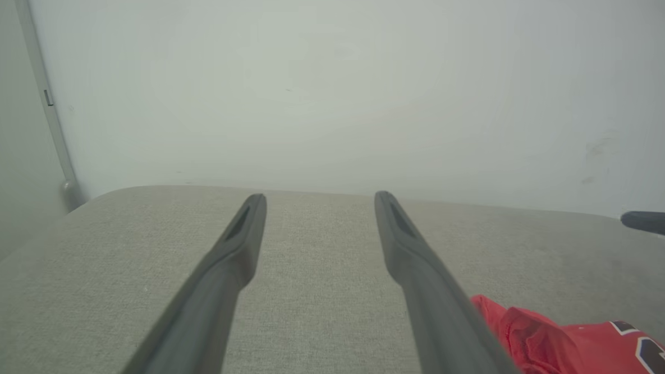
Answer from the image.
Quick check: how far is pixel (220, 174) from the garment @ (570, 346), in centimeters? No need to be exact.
~72 centimeters
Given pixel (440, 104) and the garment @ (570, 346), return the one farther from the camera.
That's pixel (440, 104).
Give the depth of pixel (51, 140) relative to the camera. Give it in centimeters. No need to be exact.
Maybe 63 centimeters.
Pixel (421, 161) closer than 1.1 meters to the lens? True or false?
True.
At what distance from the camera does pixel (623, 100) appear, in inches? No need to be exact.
About 26 inches.
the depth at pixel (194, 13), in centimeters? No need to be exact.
Around 55 centimeters.
